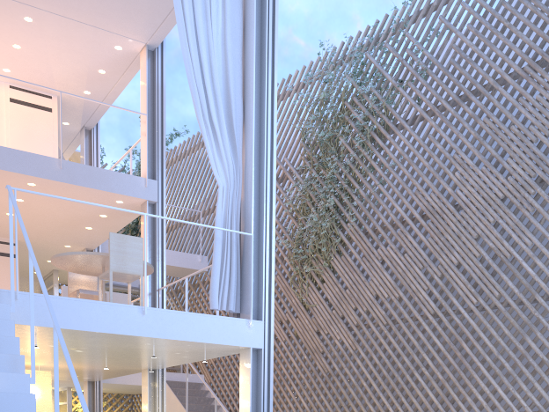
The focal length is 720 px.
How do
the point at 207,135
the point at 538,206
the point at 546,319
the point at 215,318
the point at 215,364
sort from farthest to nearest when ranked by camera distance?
the point at 215,364 → the point at 546,319 → the point at 538,206 → the point at 207,135 → the point at 215,318

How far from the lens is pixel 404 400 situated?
18.8 feet

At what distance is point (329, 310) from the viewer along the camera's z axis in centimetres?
677

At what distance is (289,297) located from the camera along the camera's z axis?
7328 mm

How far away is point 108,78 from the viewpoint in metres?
7.35

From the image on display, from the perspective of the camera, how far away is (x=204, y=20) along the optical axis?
5.00 meters

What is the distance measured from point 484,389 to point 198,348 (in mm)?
2095

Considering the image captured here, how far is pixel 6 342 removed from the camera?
11.5ft

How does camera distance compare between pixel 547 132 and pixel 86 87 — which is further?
pixel 86 87

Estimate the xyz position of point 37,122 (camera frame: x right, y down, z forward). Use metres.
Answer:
(-2.11, -0.65, 7.55)

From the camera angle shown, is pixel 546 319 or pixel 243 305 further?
pixel 546 319

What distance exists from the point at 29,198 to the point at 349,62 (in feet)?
9.95

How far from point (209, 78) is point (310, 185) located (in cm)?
260

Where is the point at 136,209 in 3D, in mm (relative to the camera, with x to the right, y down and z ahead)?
(-1149, 55, 6687)

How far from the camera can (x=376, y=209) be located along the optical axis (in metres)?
6.53

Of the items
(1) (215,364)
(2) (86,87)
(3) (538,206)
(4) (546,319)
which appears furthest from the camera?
(1) (215,364)

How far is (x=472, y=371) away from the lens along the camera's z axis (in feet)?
17.2

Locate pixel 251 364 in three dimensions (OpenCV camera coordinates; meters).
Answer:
(-0.16, 0.89, 4.44)

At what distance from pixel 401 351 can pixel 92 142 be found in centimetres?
407

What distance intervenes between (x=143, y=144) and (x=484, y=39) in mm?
2708

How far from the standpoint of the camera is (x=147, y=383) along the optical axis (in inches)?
236

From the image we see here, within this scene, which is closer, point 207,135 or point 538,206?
point 207,135

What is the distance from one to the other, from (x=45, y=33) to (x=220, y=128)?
246 cm
